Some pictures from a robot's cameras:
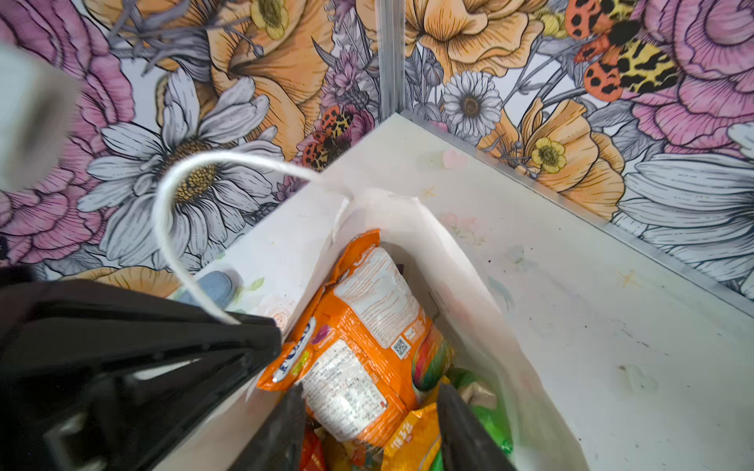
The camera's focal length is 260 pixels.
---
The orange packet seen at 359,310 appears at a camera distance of 190 millimetres.
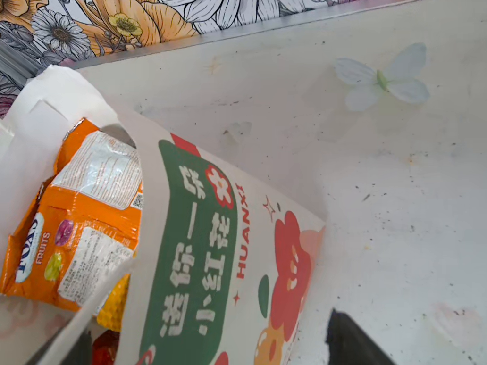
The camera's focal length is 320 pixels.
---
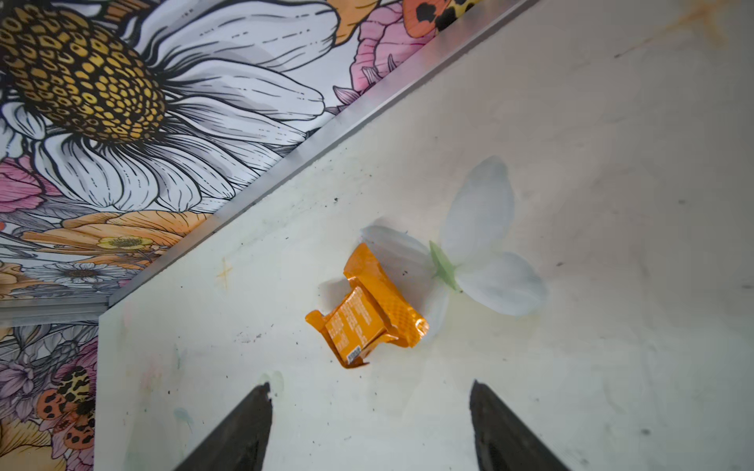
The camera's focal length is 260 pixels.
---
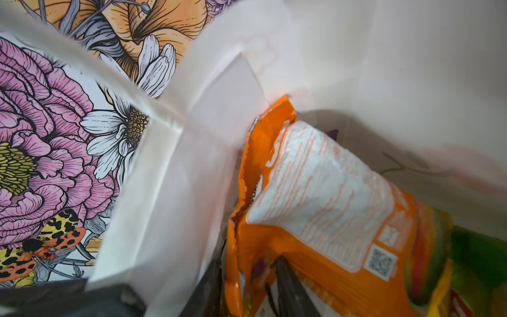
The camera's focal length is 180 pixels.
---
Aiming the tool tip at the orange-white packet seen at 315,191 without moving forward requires 33 millimetres to the right and 41 millimetres up.
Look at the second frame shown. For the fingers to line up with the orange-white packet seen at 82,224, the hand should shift 86 millimetres to the left.
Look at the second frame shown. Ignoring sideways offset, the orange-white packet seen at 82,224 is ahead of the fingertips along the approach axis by 118 millimetres.
